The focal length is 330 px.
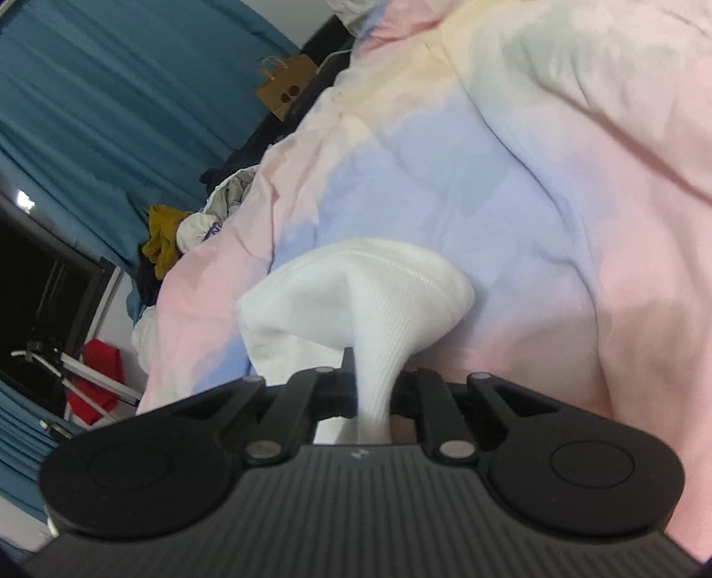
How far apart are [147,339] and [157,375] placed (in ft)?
2.46

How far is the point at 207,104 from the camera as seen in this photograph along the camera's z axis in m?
1.41

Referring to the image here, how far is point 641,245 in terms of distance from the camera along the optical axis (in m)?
0.11

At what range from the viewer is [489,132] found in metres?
0.23

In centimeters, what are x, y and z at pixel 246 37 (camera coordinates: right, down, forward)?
(-66.3, -138.3, 144.0)

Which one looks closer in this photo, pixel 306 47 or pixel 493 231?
pixel 493 231

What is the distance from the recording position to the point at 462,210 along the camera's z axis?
0.21 meters

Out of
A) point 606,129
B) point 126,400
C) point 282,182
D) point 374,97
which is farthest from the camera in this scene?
point 126,400

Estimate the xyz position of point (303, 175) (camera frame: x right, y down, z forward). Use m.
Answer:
(-0.078, -0.136, 0.417)

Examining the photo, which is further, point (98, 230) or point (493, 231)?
point (98, 230)

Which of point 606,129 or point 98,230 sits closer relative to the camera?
point 606,129

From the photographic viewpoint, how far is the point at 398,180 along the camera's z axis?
282 mm

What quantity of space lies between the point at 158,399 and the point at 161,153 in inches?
53.91

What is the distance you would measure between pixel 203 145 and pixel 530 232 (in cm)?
169.1

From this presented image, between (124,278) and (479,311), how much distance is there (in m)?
1.70

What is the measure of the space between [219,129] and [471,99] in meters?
1.60

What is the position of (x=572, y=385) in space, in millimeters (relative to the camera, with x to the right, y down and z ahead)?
(90, 46, 117)

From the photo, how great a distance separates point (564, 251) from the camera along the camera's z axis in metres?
0.15

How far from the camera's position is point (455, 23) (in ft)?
0.95

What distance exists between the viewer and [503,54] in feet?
0.74

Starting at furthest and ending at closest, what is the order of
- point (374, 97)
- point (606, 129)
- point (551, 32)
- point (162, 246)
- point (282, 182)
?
point (162, 246) → point (282, 182) → point (374, 97) → point (551, 32) → point (606, 129)

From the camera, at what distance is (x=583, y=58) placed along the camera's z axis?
14.8 cm

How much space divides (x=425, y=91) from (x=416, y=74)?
3.3cm
